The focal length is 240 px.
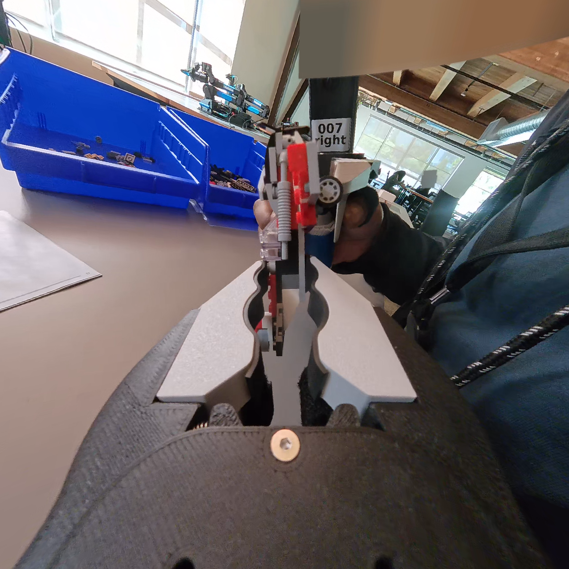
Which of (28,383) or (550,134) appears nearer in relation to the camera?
(28,383)

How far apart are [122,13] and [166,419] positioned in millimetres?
3666

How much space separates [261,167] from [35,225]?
0.47m

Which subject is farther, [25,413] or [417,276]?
[417,276]

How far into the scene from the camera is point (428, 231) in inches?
92.59

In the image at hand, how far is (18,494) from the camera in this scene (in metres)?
0.11

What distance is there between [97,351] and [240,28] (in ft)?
16.22

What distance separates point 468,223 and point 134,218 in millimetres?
378

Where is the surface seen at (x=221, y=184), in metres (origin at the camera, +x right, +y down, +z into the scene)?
(-0.138, -0.218, 0.521)

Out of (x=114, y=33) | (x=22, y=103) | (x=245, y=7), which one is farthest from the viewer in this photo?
(x=245, y=7)

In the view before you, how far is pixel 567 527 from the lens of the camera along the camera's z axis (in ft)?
0.31

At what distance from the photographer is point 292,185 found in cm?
11.9

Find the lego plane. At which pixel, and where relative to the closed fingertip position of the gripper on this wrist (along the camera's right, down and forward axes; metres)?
(289, 191), offset (0.002, -0.031, -0.033)

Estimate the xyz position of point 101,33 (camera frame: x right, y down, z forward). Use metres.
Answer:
(-1.658, -2.278, 2.162)

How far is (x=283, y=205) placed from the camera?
0.388ft

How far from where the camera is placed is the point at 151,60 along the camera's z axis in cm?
264.8

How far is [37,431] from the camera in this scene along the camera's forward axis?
4.91 inches

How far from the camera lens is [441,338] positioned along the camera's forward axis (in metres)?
0.20
